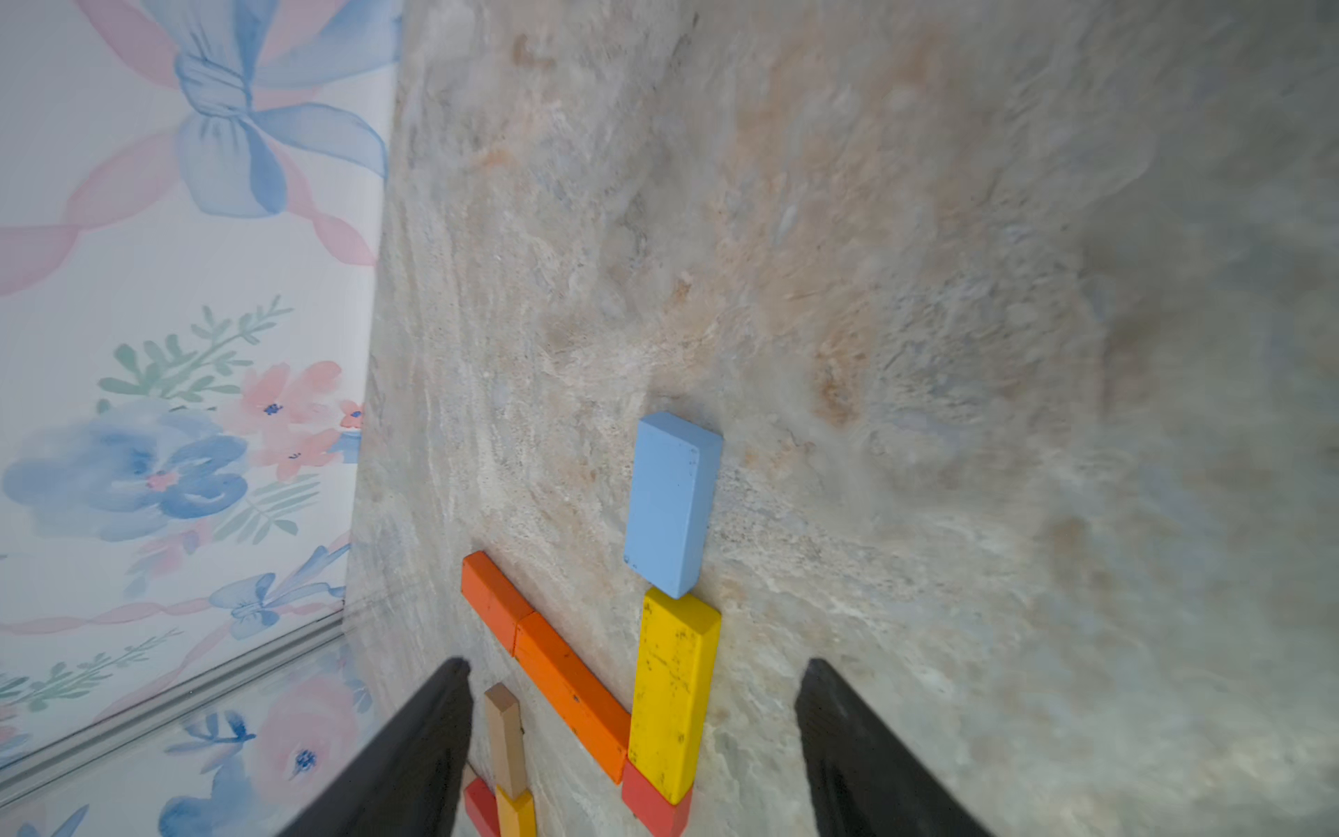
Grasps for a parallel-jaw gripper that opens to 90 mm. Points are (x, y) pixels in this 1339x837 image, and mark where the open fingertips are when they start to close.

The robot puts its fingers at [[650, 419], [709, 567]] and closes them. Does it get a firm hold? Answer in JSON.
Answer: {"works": false, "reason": "finger_hits_object"}

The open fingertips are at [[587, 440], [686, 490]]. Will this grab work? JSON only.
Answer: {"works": false, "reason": "finger_hits_object"}

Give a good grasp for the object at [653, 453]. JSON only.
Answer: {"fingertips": [[629, 473], [734, 531]]}

